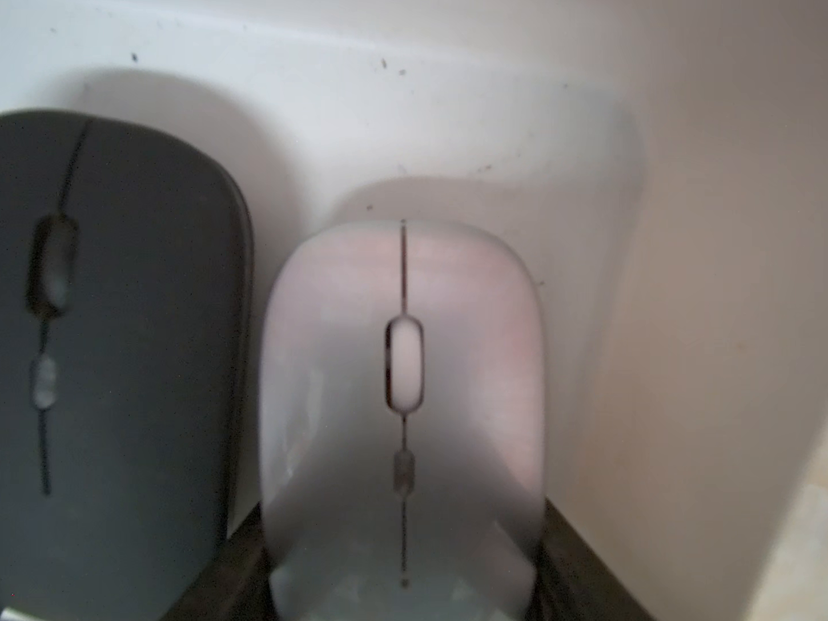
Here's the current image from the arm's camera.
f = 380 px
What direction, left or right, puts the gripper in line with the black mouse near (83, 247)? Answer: left
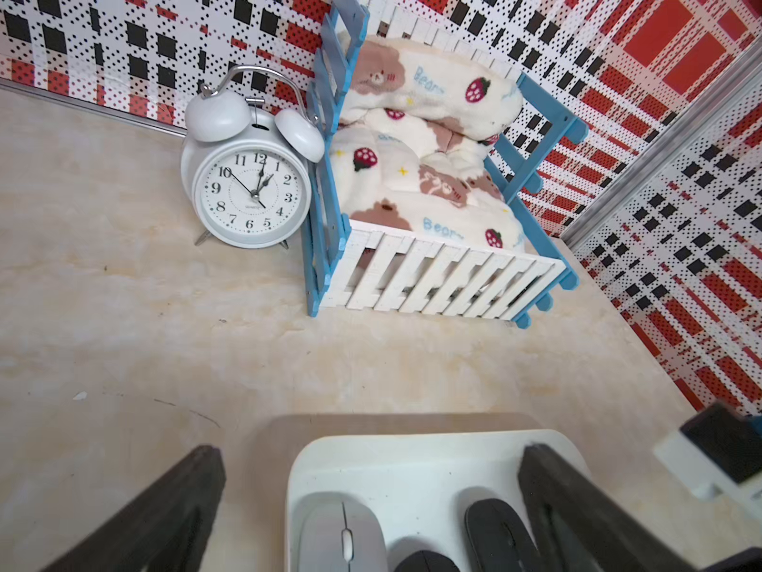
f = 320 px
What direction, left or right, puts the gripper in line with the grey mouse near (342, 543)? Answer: left
